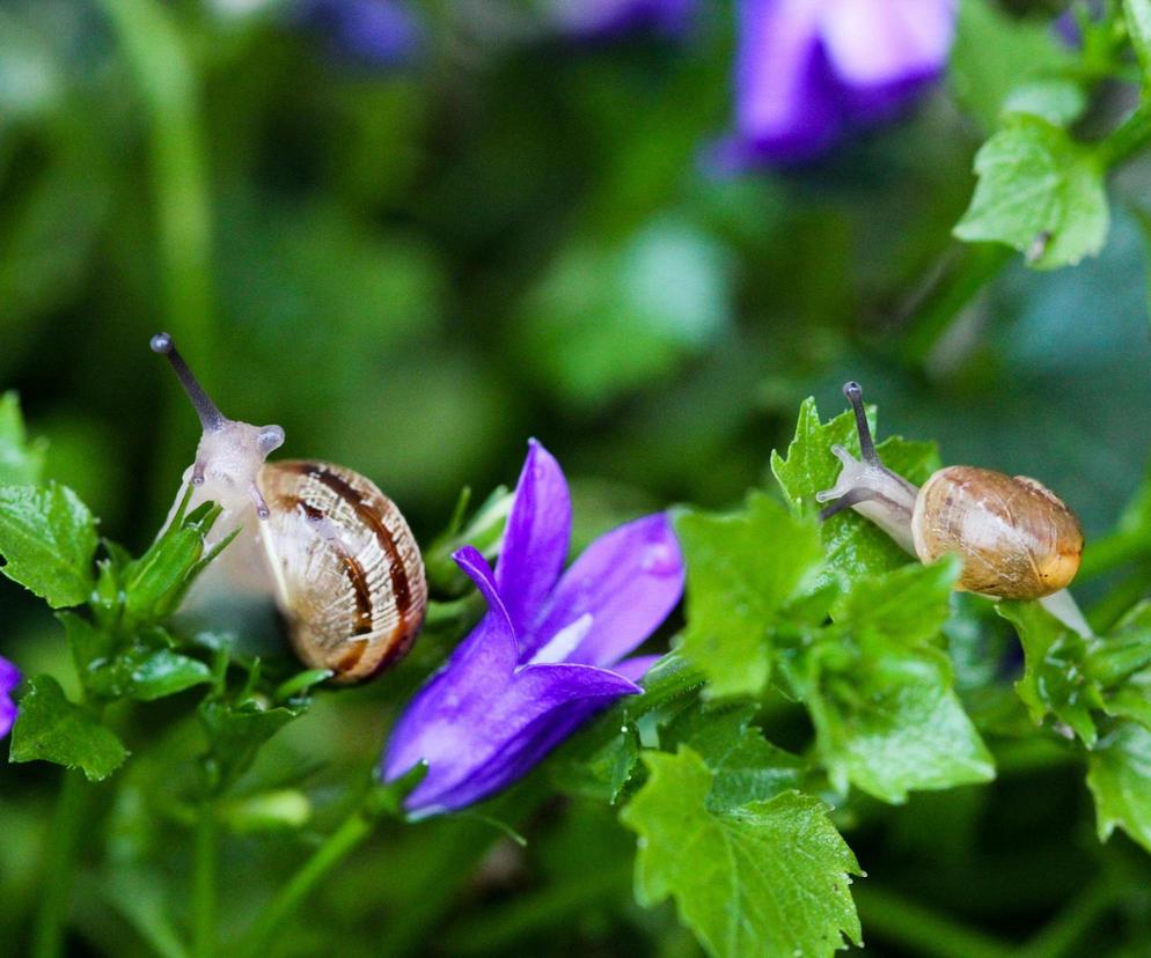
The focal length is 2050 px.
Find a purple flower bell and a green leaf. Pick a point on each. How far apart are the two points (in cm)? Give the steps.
Purple flower bell: at (535, 646), depth ~ 13.5 cm
Green leaf: at (742, 588), depth ~ 11.8 cm
Offset in the image plane ~ 1.3 cm
Depth offset = 13.5 - 11.8 = 1.7 cm
Straight-line distance = sqrt(offset in the image plane**2 + depth offset**2) = sqrt(1.3**2 + 1.7**2) = 2.1 cm
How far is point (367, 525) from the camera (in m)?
0.128
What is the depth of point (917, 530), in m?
0.133
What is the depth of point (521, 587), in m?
0.133
